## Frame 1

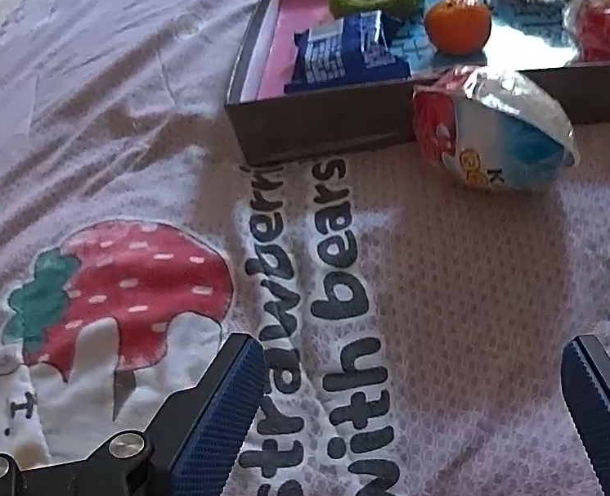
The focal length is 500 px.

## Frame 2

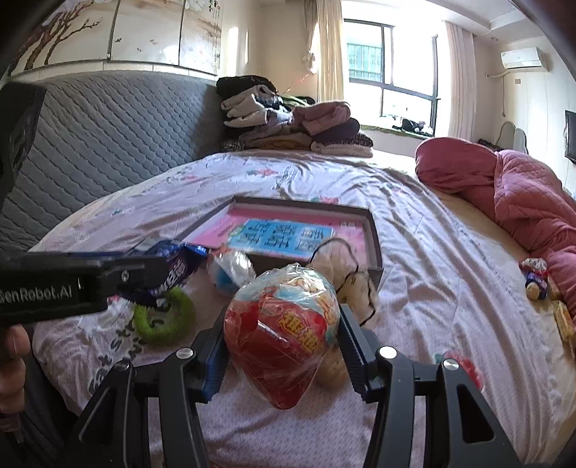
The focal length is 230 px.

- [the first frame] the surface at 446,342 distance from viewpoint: 173 mm.
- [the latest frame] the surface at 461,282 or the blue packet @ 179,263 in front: The blue packet @ 179,263.
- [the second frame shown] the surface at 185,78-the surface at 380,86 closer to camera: The surface at 185,78.
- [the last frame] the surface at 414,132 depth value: 2518 mm.
